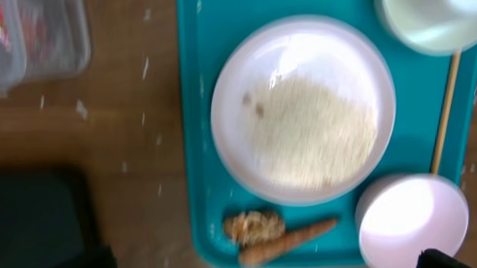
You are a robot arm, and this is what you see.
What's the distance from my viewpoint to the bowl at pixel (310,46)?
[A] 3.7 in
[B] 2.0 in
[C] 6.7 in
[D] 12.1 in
[D]
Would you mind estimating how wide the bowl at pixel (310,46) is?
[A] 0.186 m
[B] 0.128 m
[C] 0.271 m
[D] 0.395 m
[A]
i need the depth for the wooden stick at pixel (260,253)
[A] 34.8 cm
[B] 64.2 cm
[A]
